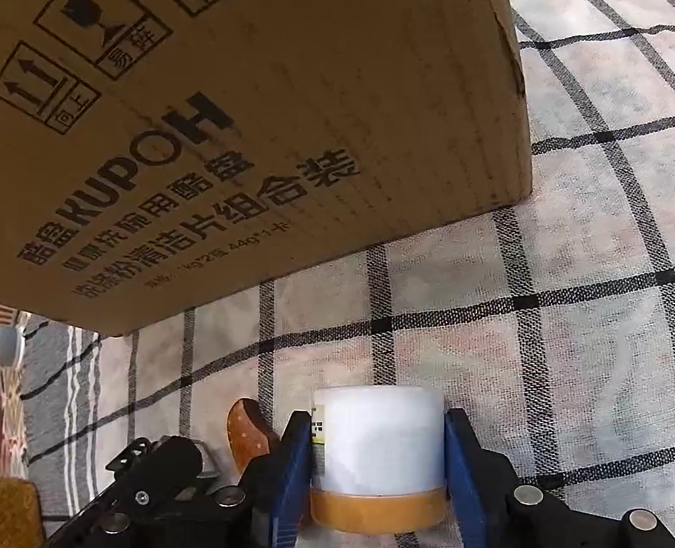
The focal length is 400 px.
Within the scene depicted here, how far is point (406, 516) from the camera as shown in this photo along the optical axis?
0.282 feet

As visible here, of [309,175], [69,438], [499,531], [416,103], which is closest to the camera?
[499,531]

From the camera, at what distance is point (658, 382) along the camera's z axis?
8.9 cm

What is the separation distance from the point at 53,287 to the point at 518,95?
178 mm

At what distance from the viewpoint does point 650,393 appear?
0.089 m

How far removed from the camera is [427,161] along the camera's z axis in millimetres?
103

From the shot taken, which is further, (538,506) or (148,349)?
(148,349)

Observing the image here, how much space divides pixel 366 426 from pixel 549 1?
225 millimetres

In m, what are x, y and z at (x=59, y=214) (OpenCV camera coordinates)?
(-0.083, -0.020, 0.096)

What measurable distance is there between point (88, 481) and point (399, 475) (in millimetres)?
240

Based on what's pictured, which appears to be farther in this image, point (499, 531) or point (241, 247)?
point (241, 247)

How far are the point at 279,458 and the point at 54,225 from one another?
9.8 cm

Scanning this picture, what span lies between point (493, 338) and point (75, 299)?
175 mm

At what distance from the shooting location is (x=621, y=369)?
97 mm

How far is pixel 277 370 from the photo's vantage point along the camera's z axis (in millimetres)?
155

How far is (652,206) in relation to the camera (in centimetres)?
10.5

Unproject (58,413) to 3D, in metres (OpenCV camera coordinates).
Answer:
(-0.228, 0.102, 0.245)

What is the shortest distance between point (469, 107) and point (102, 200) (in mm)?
99

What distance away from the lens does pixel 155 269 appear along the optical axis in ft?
0.460

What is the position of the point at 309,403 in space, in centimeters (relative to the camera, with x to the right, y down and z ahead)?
(-1.1, 4.9, 14.4)

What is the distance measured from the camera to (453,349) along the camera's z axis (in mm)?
125

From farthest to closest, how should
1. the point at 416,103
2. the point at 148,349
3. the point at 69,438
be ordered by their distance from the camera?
the point at 69,438 → the point at 148,349 → the point at 416,103

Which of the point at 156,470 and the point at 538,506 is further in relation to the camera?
the point at 156,470
